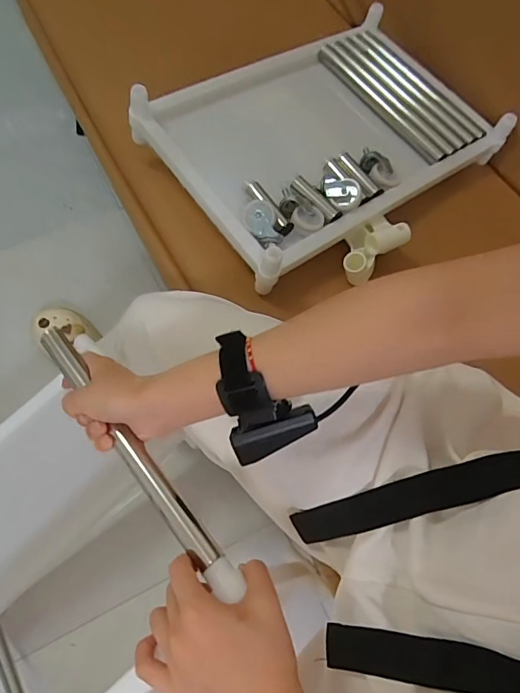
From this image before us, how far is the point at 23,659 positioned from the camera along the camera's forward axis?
26.60 inches

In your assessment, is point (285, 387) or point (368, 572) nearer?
point (285, 387)

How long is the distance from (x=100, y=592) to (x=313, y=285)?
1.983ft

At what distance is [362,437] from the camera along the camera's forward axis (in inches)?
15.62

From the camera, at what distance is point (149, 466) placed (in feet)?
1.170

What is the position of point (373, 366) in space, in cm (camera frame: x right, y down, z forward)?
(7.4, 1.3, 29.9)

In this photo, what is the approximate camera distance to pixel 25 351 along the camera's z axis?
904mm

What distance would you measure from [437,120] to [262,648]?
0.700 metres

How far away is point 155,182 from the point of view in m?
0.641

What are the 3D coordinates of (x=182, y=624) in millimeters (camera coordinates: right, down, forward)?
(-49, 176, 276)

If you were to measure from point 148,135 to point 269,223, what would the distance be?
205 mm

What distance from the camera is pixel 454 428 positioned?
15.54 inches

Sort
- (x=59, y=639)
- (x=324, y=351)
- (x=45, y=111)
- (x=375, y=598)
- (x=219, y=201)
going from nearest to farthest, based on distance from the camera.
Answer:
(x=324, y=351)
(x=375, y=598)
(x=219, y=201)
(x=59, y=639)
(x=45, y=111)

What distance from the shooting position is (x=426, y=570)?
353 millimetres

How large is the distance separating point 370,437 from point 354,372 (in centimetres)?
11.5

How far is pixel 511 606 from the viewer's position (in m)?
0.294

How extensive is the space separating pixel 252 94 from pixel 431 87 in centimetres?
27.1

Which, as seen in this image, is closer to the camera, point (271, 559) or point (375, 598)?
point (375, 598)

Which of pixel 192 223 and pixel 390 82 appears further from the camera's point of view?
pixel 390 82

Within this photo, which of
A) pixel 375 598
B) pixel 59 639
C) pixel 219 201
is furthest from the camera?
pixel 59 639

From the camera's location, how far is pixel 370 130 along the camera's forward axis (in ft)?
2.214

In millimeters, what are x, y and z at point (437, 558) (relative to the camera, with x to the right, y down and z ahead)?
(138, 167, 354)

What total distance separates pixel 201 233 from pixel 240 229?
0.280 feet
